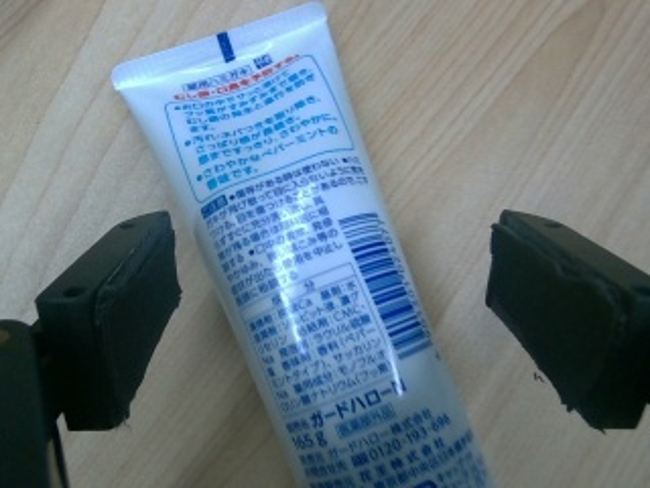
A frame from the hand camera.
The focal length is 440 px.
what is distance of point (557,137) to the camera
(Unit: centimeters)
Maybe 13.3 cm.

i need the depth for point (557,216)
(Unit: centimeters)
Approximately 13.0 cm.

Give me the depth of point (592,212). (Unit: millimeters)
Roughly 131 mm.

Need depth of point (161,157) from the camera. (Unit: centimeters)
It's 10.9 cm away.

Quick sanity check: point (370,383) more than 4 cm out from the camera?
yes

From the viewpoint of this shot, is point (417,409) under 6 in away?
yes

